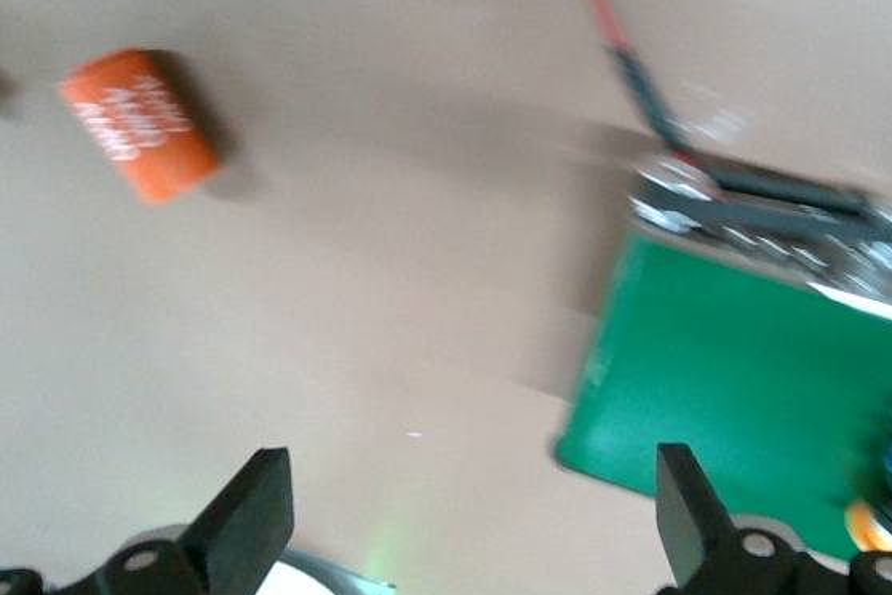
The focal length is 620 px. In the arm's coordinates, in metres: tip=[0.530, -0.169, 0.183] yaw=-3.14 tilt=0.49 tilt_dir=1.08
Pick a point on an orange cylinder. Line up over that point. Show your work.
Orange cylinder: at (122, 98)
Where the gripper would land: (582, 167)
Error right in the image: about -0.244 m
Error up in the image: about 0.035 m
Image right, in the arm's axes = (cos(yaw), sin(yaw)) = (cos(-3.14), sin(-3.14)) = (-1.000, -0.002)
Image up, in the arm's axes = (-sin(yaw), cos(yaw)) = (0.002, -1.000)
Move = error right * image right + error up * image up = -0.244 * (-1.000, -0.002) + 0.035 * (0.002, -1.000) = (0.244, -0.035) m
Goal = tip + move = (0.530, -0.169) + (0.244, -0.035) = (0.774, -0.204) m
Distance to move = sqrt(0.244^2 + (-0.035)^2) = 0.246 m
Lined up to begin with (within 0.02 m)? 0.246 >= 0.02, so no
